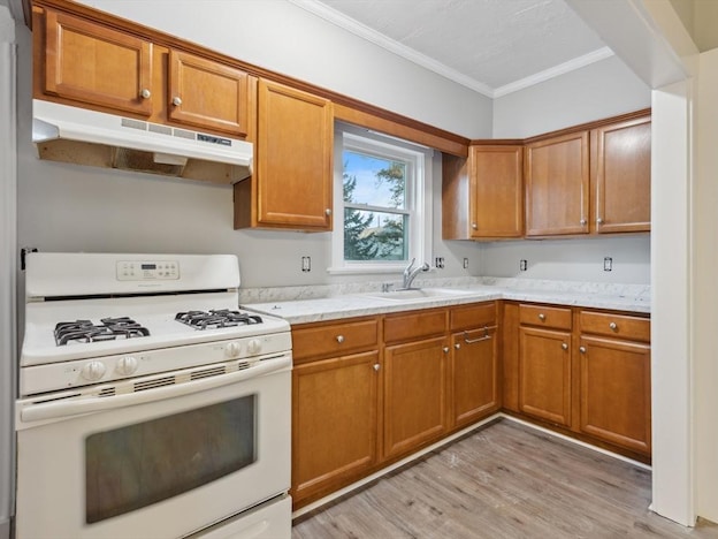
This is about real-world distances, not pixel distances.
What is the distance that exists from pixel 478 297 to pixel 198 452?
196cm

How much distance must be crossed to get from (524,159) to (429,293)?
1.35m

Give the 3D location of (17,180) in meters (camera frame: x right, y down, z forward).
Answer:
(-1.42, -0.37, 1.65)

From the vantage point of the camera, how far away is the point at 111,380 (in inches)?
46.6

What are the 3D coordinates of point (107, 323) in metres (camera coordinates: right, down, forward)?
(-0.97, 0.21, 1.53)

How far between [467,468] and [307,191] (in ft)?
5.97

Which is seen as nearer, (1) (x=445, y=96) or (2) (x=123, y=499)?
(2) (x=123, y=499)

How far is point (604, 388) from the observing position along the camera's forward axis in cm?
243

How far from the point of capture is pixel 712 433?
1860 mm

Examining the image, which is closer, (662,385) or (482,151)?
(662,385)

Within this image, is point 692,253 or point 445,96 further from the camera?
point 445,96

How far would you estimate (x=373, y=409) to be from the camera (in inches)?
83.4

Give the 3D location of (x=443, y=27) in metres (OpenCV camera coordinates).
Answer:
(0.57, -1.63, 2.67)

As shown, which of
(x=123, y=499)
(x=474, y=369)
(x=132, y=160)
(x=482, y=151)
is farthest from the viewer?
(x=482, y=151)

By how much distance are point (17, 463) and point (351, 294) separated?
1.93 m

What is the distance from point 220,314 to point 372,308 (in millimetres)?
757

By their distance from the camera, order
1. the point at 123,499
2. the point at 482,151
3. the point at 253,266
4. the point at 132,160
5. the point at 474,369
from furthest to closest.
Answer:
1. the point at 482,151
2. the point at 474,369
3. the point at 253,266
4. the point at 132,160
5. the point at 123,499

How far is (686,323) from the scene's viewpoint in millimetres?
1827

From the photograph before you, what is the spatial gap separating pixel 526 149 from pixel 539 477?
240 centimetres

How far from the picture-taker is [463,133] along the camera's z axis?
11.3 feet

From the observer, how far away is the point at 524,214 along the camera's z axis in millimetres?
3258

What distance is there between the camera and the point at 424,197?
3320mm

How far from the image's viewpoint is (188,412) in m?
1.36
